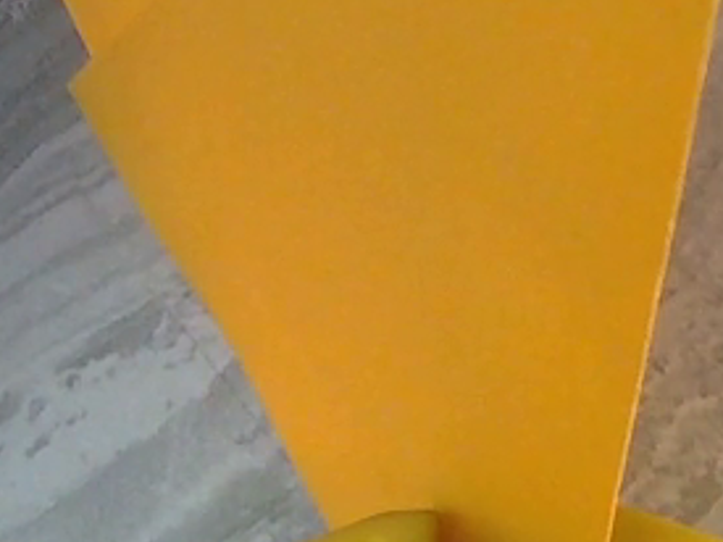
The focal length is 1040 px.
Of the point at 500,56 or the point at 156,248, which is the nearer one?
the point at 500,56

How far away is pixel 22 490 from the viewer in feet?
0.396

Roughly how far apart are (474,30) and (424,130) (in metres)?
0.010

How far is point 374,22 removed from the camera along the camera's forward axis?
0.317 ft

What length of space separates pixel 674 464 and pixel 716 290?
18 millimetres

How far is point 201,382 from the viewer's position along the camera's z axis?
0.373ft

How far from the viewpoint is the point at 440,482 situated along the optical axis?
98 mm

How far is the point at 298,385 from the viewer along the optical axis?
0.108 m

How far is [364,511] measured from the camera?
106 millimetres

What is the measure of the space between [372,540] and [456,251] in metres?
0.027

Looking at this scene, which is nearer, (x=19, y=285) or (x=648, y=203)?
(x=648, y=203)

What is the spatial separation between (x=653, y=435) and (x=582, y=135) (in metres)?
0.032

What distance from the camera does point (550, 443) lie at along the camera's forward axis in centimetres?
9.3

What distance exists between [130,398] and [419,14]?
5.2 cm

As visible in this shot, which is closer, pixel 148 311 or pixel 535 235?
pixel 535 235

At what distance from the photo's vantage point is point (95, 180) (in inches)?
4.51

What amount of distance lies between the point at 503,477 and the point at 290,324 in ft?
0.089

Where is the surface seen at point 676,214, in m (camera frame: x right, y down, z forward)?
(0.030, -0.005, 0.094)

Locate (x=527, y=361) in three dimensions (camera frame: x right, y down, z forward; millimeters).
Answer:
(15, 8, 94)

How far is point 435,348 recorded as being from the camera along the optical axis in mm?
99

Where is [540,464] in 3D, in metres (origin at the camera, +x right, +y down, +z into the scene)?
(0.016, 0.017, 0.093)
